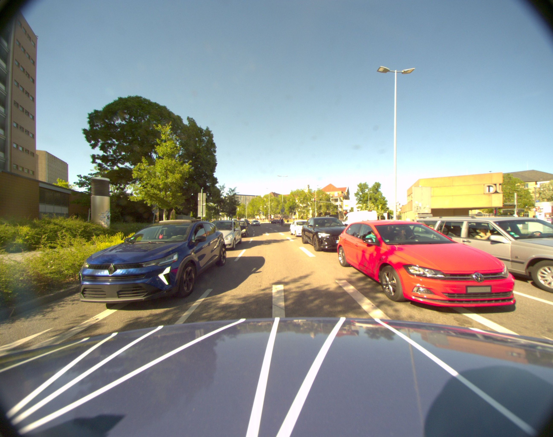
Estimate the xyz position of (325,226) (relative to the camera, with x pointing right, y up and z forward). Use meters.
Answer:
(2.66, -0.31, 10.71)

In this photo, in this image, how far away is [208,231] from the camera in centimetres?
607

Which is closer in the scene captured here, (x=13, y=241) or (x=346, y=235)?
(x=346, y=235)

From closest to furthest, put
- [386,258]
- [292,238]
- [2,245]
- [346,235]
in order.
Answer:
1. [386,258]
2. [346,235]
3. [2,245]
4. [292,238]

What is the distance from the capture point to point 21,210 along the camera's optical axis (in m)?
15.6

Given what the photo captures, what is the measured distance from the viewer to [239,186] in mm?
32775

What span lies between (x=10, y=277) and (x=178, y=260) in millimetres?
3782

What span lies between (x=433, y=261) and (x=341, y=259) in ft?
9.44

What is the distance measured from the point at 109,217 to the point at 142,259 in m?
13.5

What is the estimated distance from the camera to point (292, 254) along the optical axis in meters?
9.20

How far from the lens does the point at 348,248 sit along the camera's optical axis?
533 centimetres

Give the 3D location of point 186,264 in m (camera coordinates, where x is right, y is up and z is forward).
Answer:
(-1.88, -0.90, 4.00)

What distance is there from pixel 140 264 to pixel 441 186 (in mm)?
37755

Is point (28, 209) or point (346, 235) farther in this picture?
point (28, 209)

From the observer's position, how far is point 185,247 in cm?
433

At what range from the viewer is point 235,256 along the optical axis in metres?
9.00

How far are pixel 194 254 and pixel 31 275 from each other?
340 cm

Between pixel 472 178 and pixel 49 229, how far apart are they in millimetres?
43664

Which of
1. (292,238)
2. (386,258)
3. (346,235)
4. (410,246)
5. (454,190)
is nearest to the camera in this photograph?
(386,258)

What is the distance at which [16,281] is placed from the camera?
377 centimetres

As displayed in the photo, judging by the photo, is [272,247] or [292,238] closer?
[272,247]

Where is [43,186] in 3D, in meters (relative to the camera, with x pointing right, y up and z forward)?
(-21.99, 3.24, 18.25)

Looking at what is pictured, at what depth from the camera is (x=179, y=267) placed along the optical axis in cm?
374
